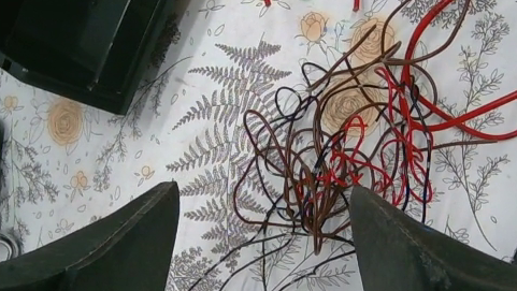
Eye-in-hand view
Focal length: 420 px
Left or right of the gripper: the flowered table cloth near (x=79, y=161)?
I'd say left.
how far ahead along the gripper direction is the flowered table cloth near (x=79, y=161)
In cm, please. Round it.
That'd be 12 cm.
